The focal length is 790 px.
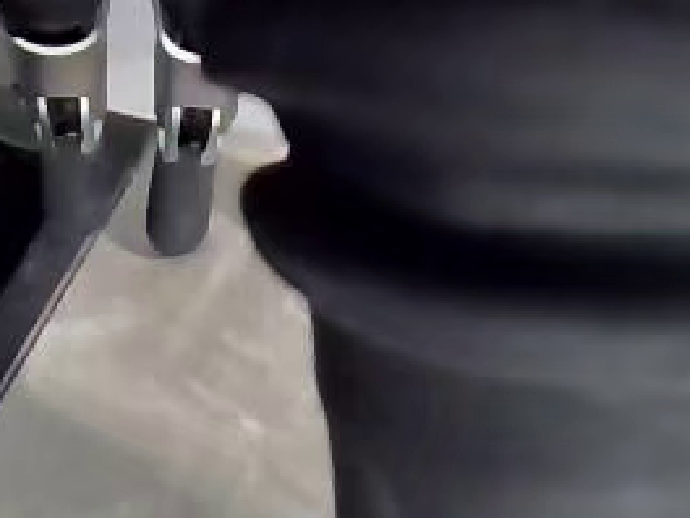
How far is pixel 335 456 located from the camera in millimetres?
76

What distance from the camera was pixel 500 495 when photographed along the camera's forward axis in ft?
0.221

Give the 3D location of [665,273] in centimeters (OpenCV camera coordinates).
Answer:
(2.2, 0.1, 6.1)

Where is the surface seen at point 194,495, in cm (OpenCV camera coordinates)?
(-2.5, 4.0, 12.9)

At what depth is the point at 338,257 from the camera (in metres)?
0.064

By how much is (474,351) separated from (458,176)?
0.042 feet

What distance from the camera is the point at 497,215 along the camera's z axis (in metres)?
0.061

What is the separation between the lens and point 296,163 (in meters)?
0.069

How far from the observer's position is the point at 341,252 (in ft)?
0.211

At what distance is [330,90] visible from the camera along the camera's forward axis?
6.0 centimetres

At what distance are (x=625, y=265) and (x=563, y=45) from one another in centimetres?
1.6

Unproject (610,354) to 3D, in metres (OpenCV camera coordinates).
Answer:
(0.018, 0.007, 0.060)

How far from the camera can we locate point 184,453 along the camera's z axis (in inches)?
5.24

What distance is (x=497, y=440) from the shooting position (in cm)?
6.6
